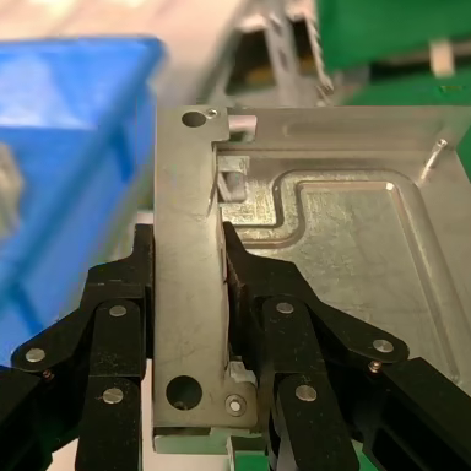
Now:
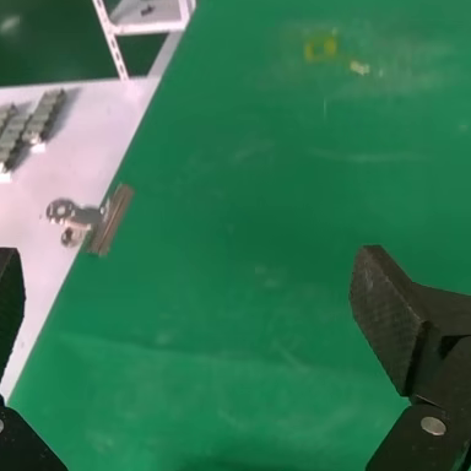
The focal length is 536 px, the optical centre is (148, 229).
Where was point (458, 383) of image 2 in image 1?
on the gripper
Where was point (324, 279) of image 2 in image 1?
out of view
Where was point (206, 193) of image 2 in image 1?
hidden
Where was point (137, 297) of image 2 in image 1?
hidden
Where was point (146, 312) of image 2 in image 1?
hidden
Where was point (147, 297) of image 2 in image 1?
hidden
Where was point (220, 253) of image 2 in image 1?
hidden
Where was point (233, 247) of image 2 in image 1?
hidden
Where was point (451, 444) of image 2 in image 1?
on the gripper
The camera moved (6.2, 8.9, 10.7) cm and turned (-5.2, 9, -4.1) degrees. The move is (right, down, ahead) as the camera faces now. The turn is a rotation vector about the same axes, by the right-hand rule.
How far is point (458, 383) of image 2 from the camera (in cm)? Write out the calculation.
Match in image 1: it moves with the camera, so can't triangulate
Depth ≈ 9.4 cm
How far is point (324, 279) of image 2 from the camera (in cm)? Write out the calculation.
Match in image 1: out of view, so can't triangulate
Depth ≈ 32.7 cm
